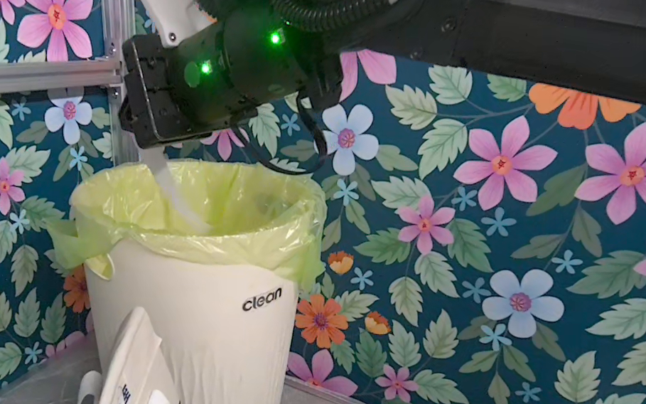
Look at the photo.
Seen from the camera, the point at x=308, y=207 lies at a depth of 19.2 in.
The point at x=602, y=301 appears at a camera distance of 24.5 in.
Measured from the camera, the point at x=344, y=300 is 29.0 in away.
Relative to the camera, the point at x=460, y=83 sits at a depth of 24.5 in.
